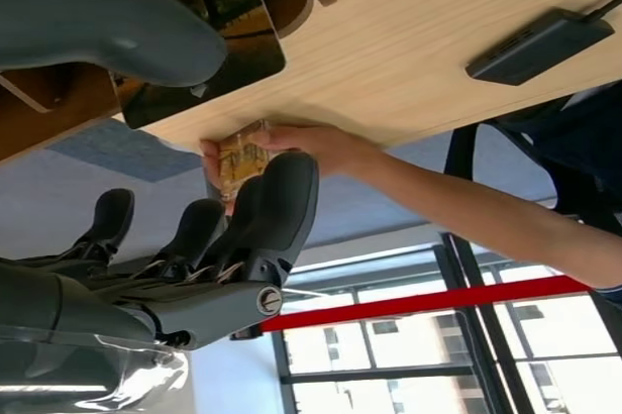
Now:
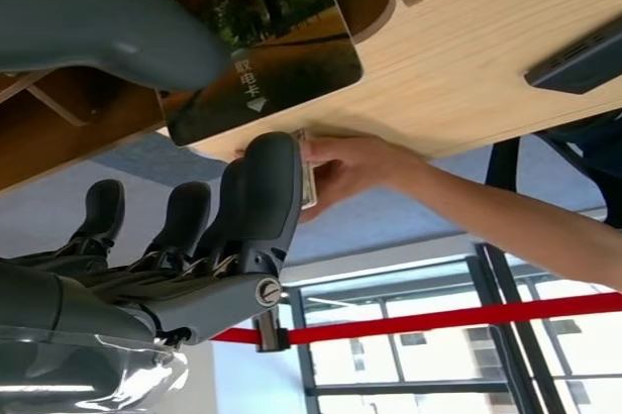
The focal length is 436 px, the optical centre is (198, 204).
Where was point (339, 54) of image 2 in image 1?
[266, 47]
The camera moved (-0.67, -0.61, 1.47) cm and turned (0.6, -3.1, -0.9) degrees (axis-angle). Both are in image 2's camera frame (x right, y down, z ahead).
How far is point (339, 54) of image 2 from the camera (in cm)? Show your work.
Same point in image 1: (266, 47)
Lens distortion: small
Corrected for the turn = (266, 47) rotated by (-0.6, 3.1, 0.9) degrees = (293, 52)
Shift in x = 293 − 339 = -46 px
Pixels from centre = 293 − 198 = 95 px
Depth = (focal length × move right − pixels from centre × move ahead) / shift = (436 × (-0.67) − 95 × 1.47) / (-46) = (-292.12 − 139.65) / (-46) = -431.77 / (-46) = 9.4 cm
